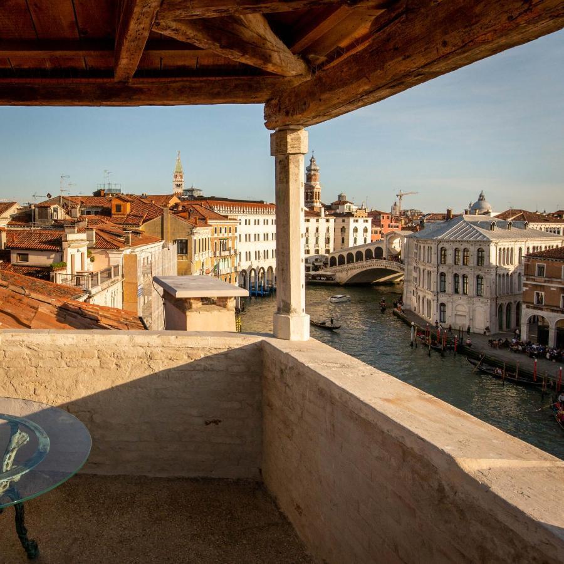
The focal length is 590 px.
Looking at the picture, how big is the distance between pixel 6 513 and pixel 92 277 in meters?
11.5

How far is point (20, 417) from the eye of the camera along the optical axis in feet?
8.45

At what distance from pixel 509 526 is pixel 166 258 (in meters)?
21.6

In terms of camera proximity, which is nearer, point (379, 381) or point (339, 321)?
point (379, 381)

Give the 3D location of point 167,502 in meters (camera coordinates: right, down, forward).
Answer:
(-0.64, 1.23, 3.26)

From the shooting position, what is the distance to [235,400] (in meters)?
3.47

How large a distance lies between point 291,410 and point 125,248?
14629 mm

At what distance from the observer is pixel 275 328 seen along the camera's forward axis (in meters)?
3.49

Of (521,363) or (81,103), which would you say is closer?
(81,103)

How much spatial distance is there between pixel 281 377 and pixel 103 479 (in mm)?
1289

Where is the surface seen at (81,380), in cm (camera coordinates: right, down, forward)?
(-118, 58, 346)

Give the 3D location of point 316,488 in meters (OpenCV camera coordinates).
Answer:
(0.16, 0.96, 2.72)

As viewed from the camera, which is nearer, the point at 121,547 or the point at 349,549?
the point at 349,549

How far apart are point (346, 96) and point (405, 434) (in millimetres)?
1499

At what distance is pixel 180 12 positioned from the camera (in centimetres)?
200

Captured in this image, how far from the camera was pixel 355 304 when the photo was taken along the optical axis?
1606 inches

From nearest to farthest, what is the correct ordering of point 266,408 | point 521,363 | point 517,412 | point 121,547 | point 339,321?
point 121,547, point 266,408, point 517,412, point 521,363, point 339,321

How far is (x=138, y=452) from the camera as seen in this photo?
352 cm

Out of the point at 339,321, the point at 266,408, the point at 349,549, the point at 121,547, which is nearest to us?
the point at 349,549

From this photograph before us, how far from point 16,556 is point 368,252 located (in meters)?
57.1

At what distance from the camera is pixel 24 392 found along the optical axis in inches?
136

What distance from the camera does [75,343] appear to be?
3.43 meters

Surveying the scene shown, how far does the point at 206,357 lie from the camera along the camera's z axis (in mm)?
3434
